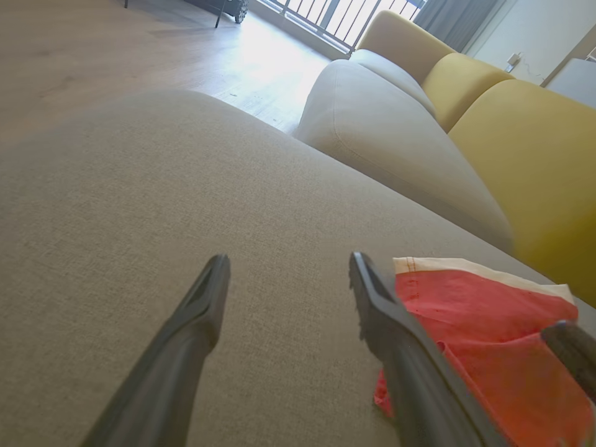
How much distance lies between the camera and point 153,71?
124.3cm

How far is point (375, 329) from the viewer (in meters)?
0.081

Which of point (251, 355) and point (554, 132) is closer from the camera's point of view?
point (251, 355)

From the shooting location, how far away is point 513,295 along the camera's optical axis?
0.247 m

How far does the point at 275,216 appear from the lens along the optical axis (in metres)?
0.285

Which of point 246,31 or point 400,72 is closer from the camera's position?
point 400,72

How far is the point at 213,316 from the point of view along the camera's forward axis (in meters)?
0.083

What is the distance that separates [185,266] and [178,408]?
153 millimetres

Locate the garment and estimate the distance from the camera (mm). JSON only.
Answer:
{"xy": [485, 323], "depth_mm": 224}

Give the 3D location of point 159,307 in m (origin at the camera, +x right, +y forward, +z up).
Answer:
(-0.083, 0.181, -0.051)

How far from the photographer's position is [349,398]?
0.648 ft

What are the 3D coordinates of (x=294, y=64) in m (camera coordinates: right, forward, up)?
(-0.026, 2.355, 1.243)

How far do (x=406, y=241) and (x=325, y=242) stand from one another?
123mm

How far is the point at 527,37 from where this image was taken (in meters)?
1.974

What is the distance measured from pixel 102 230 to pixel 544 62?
2292 millimetres

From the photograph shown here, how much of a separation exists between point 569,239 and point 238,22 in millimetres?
2770

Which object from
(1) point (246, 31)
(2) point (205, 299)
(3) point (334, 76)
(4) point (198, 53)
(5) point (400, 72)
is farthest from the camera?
(1) point (246, 31)

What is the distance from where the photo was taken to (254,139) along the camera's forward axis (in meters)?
0.390
